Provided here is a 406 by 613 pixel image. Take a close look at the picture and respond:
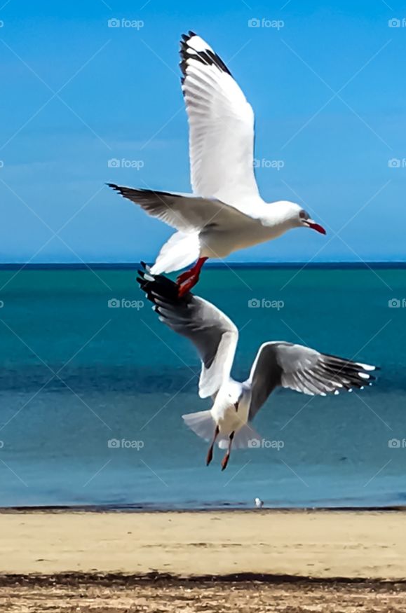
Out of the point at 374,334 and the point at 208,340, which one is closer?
the point at 208,340

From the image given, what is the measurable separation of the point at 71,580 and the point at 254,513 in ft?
21.9

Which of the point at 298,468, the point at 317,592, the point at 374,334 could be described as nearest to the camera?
the point at 317,592

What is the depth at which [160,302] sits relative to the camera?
419cm

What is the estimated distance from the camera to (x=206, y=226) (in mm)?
4045

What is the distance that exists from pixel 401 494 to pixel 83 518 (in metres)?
7.70

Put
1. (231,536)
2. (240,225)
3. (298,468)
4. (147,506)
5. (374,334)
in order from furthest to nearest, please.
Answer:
(374,334)
(298,468)
(147,506)
(231,536)
(240,225)

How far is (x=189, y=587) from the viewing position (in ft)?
63.6

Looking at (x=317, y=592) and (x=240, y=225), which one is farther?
(x=317, y=592)

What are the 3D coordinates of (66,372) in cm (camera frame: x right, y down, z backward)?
(-598, 288, -6057)

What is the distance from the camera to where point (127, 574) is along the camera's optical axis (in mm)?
20331

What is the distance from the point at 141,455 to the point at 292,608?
18.1 meters

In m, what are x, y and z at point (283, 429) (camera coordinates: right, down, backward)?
(2.33, 3.55, -40.02)

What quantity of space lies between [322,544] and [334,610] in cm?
443

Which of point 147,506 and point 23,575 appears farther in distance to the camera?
point 147,506

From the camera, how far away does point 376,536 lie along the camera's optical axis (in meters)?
23.3

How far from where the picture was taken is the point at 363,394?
1951 inches

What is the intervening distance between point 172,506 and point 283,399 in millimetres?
19418

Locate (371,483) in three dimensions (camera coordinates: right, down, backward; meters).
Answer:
(3.83, 4.02, -31.54)

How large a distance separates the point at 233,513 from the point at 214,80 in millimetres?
21659

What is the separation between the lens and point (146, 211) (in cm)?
393

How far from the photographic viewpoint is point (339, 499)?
28.6 meters

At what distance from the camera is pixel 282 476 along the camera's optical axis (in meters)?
31.8
